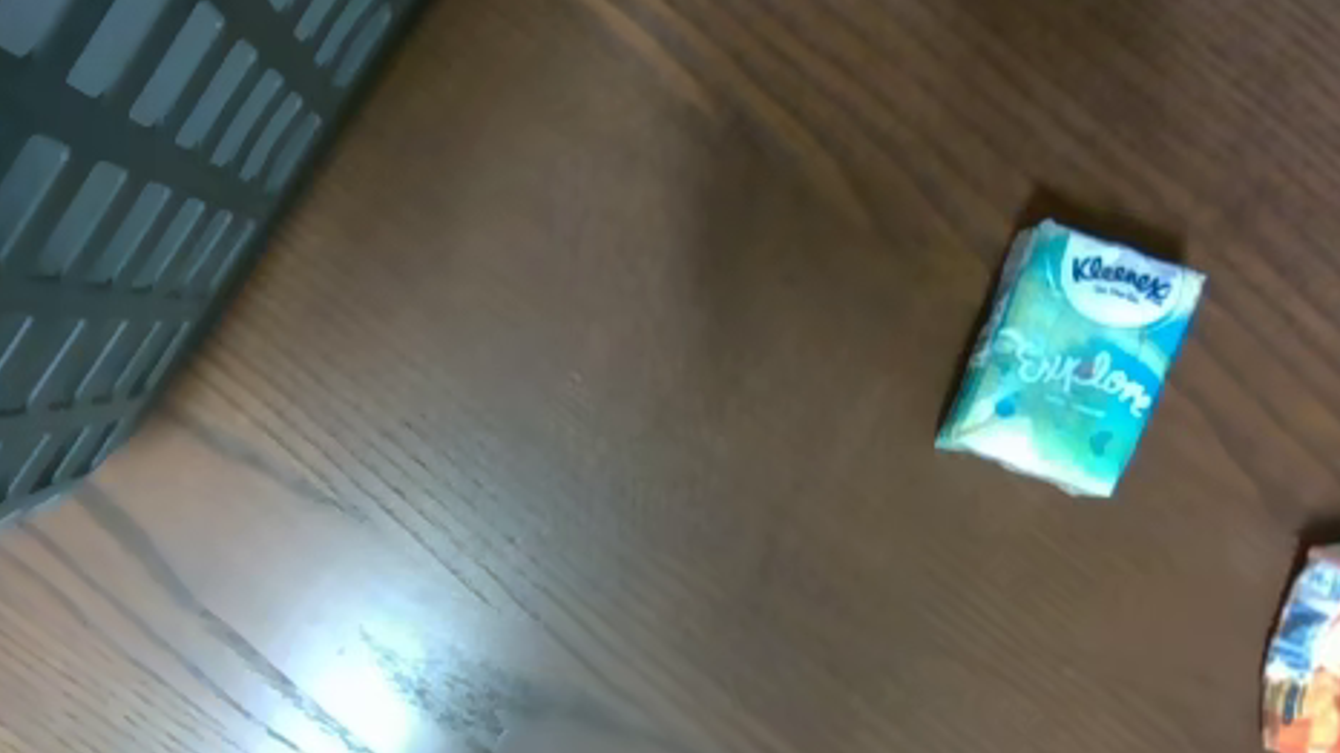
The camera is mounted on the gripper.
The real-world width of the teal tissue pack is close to 0.054 m.
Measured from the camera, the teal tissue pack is 0.280 m away.
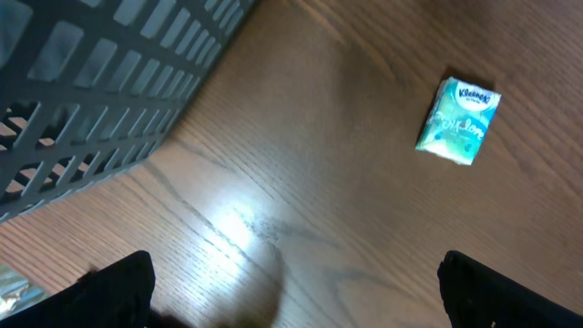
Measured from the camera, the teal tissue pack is 0.280 m away.
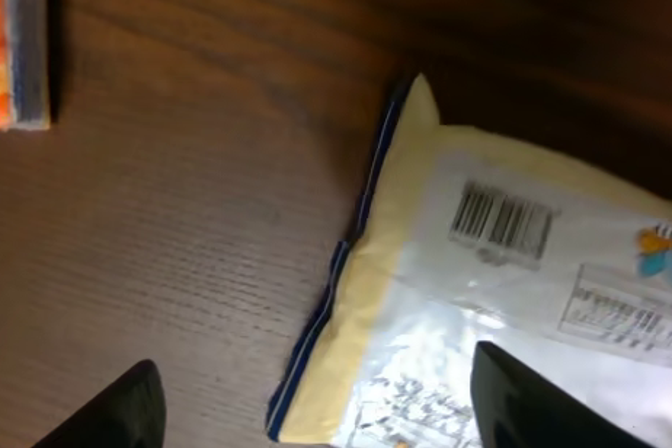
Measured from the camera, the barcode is 0.135 m away.
